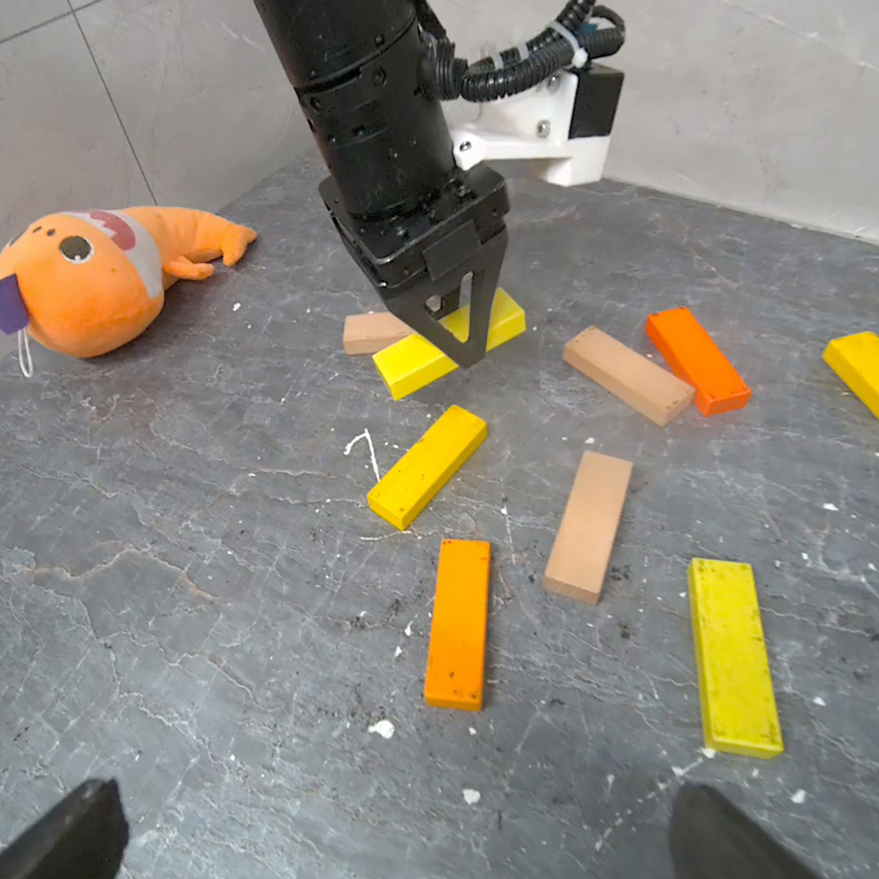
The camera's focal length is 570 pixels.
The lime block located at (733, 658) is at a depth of 0.28 m.
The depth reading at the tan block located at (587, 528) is 0.33 m.
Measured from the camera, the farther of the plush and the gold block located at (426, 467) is the plush.
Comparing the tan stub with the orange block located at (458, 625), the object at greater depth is the tan stub.
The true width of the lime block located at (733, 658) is 0.03 m.
